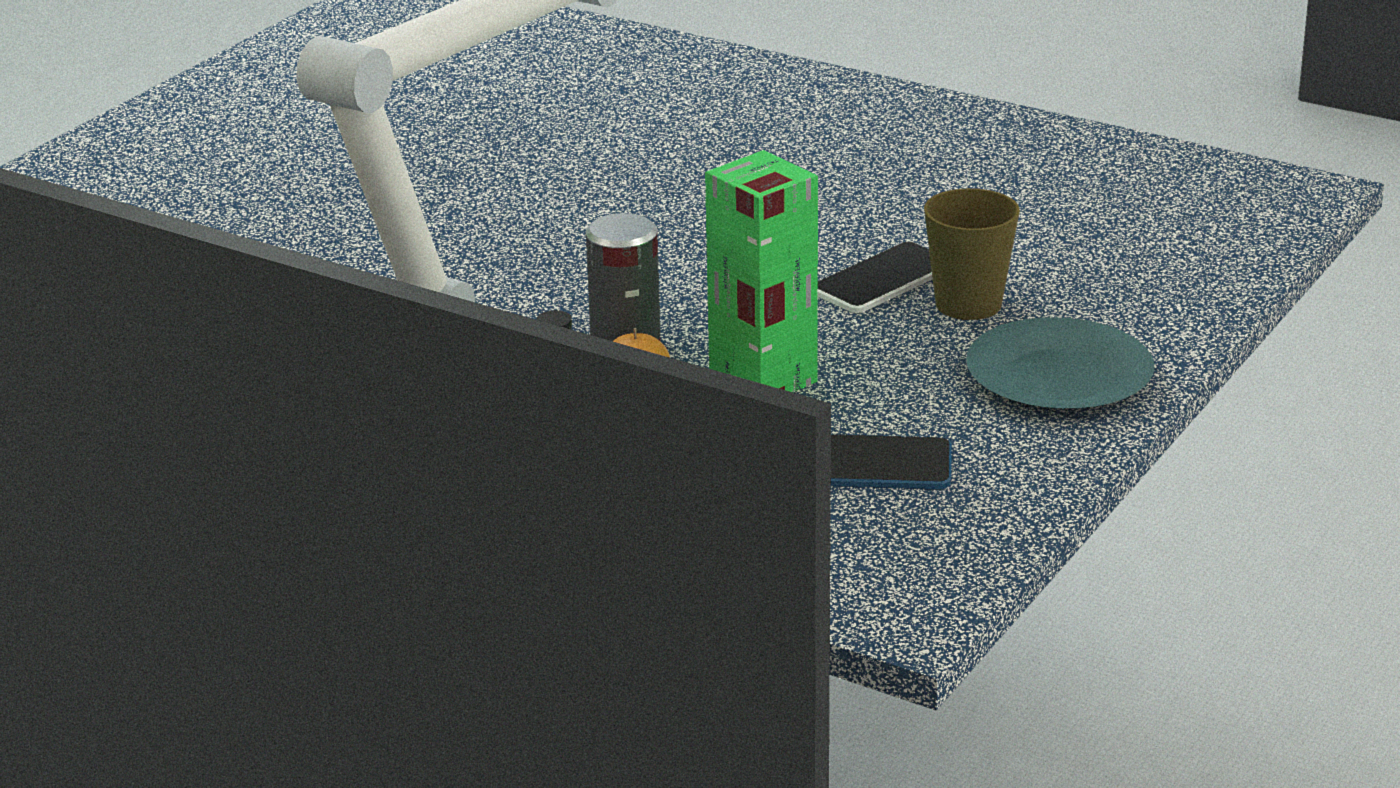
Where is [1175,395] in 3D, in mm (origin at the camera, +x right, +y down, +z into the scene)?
(429, 1, 2424)

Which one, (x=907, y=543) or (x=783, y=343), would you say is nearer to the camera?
(x=907, y=543)

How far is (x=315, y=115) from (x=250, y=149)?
4.20 inches

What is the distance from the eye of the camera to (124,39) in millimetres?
5113

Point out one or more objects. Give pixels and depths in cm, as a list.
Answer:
- phone (890, 462): 231.7 cm

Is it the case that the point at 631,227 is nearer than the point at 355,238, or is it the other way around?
the point at 631,227

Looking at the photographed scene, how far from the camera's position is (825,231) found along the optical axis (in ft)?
8.942

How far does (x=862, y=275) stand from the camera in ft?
8.602

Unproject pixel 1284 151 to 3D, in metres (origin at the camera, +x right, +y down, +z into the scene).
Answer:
(0.995, -0.413, 4.576)

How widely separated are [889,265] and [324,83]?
2.274ft

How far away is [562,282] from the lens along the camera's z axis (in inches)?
103.91

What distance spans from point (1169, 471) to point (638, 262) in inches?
56.45

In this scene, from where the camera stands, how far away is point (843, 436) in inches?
92.78

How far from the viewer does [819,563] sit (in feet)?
5.865

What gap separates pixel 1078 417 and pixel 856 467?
22.3 cm

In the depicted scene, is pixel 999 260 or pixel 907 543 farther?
pixel 999 260

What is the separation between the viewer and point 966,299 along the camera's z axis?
2.541 meters

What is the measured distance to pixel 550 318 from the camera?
2.278m
